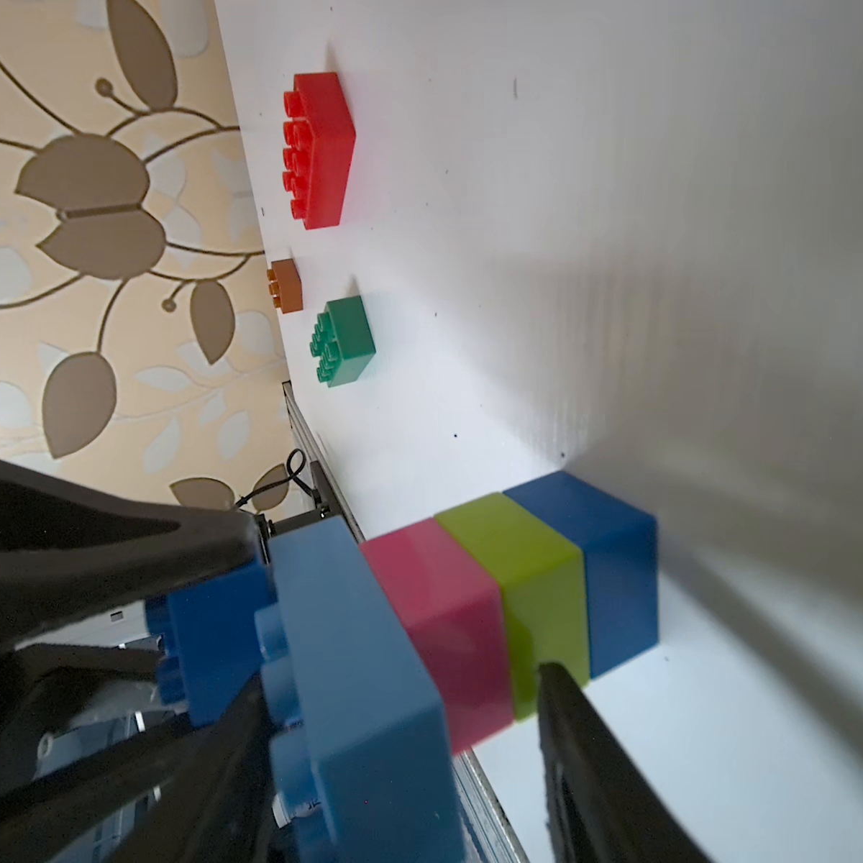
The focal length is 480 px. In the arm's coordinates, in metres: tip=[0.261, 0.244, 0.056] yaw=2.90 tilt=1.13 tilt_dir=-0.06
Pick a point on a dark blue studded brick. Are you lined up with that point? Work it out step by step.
Dark blue studded brick: pixel (211, 634)
Spot straight below the gripper: (611, 594)
Error right in the image ~ -0.036 m
Error up in the image ~ -0.009 m
Image right, in the arm's axes = (cos(yaw), sin(yaw)) = (cos(2.90), sin(2.90)) = (-0.971, 0.239)
Image up, in the arm's axes = (-sin(yaw), cos(yaw)) = (-0.239, -0.971)
Move = error right * image right + error up * image up = -0.036 * (-0.971, 0.239) + (-0.009) * (-0.239, -0.971) = (0.037, 0.000) m
New position = tip + move = (0.261, 0.244) + (0.037, 0.000) = (0.298, 0.244) m
Length of the move = sqrt(0.037**2 + 0.000**2) = 0.037 m
Lined up (within 0.02 m)? 0.037 >= 0.02, so no
